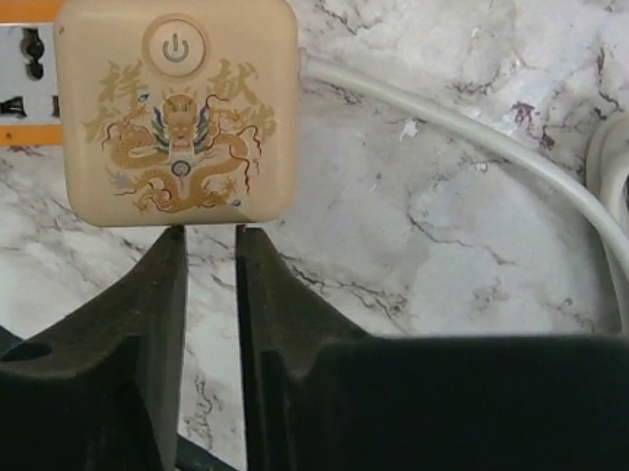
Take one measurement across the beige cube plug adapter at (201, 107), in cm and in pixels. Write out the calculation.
True span: about 5.4 cm
Endpoints: (60, 111), (297, 105)
Span in the image = sqrt((297 - 60)^2 + (111 - 105)^2) = 237 px
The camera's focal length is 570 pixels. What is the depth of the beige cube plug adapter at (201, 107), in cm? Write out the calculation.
Distance = focal length * true span / span in the image = 570 * 5.4 / 237 = 13.0 cm
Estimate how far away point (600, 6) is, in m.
0.218
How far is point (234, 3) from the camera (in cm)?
12.6
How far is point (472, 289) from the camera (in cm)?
25.2
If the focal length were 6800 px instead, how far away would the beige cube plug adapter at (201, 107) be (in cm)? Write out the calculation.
Distance = focal length * true span / span in the image = 6800 * 5.4 / 237 = 154.9 cm
